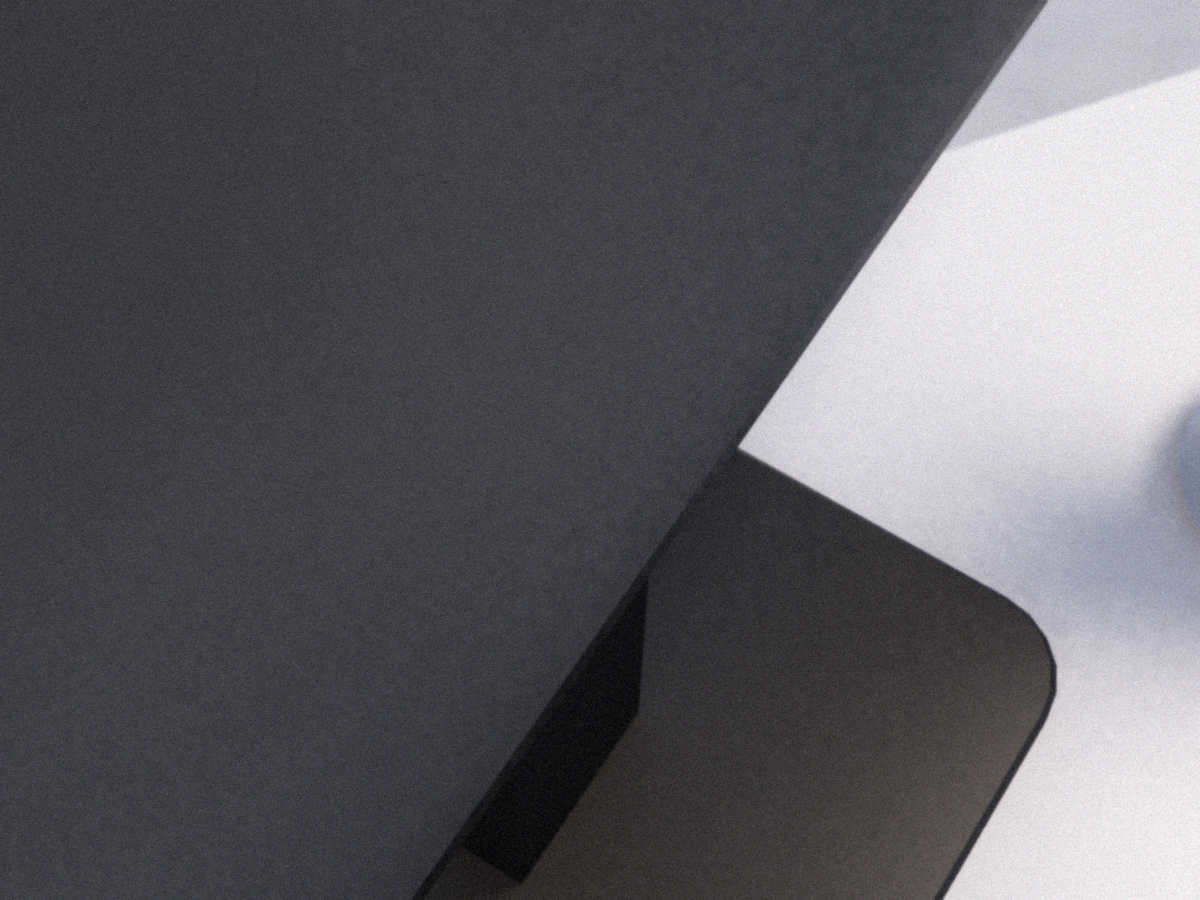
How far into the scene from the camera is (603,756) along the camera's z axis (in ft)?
1.83

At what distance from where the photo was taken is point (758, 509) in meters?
0.60

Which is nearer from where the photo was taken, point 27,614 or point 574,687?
point 27,614

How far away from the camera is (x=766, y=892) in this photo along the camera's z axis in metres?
0.55

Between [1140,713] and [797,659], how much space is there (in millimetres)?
93

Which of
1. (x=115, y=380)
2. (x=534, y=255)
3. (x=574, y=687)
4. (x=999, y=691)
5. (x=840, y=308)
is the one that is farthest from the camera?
(x=840, y=308)

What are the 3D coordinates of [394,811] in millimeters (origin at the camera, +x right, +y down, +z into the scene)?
(-34, 60, 363)

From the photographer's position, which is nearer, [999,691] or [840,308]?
[999,691]

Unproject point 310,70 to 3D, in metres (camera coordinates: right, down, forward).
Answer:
(-0.027, -0.035, 0.204)

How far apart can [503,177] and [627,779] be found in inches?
12.70

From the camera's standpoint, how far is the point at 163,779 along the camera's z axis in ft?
0.86

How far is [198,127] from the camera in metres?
0.19

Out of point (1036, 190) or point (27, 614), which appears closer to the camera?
point (27, 614)

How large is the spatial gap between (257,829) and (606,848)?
0.847ft

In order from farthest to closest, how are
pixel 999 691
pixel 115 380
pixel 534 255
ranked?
pixel 999 691, pixel 534 255, pixel 115 380

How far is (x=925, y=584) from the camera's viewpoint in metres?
0.59

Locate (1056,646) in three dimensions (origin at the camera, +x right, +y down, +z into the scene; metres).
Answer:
(0.123, 0.053, 0.591)

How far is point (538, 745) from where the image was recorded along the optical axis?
484 mm

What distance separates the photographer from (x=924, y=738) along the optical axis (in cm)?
56.8

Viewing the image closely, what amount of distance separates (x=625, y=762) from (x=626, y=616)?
7.9 centimetres

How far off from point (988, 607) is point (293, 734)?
0.32m

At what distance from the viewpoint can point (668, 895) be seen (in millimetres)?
547

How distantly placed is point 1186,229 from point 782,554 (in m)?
0.17
